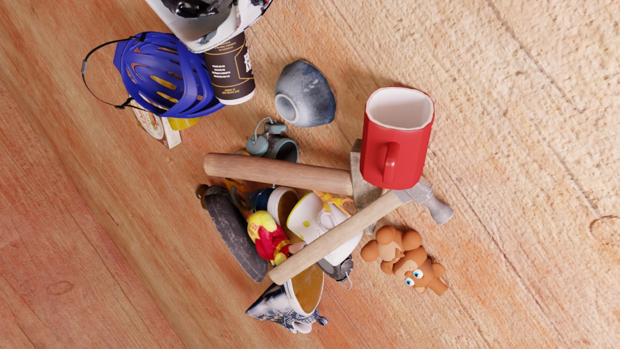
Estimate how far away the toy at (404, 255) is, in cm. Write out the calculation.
Edges: (368, 241), (447, 288)
Real span ≈ 13.7 cm
Span in the image = √((447 - 368)² + (288 - 241)²) = 92 px
Focal length ≈ 510 px
Distance = focal length × real span / span in the image = 510 × 13.7 / 92 = 75.9 cm
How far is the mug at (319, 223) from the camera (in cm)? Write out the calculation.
Edges: (296, 203), (352, 251)
Real span ≈ 12.5 cm
Span in the image = √((352 - 296)² + (251 - 203)²) = 74 px
Distance = focal length × real span / span in the image = 510 × 12.5 / 74 = 86.1 cm
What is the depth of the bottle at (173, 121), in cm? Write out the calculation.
Edges: (150, 76), (188, 127)
Real span ≈ 13.3 cm
Span in the image = √((188 - 150)² + (127 - 76)²) = 64 px
Distance = focal length × real span / span in the image = 510 × 13.3 / 64 = 106.0 cm
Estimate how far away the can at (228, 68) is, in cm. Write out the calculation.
Edges: (223, 42), (241, 103)
Real span ≈ 10.3 cm
Span in the image = √((241 - 223)² + (103 - 42)²) = 64 px
Distance = focal length × real span / span in the image = 510 × 10.3 / 64 = 82.1 cm
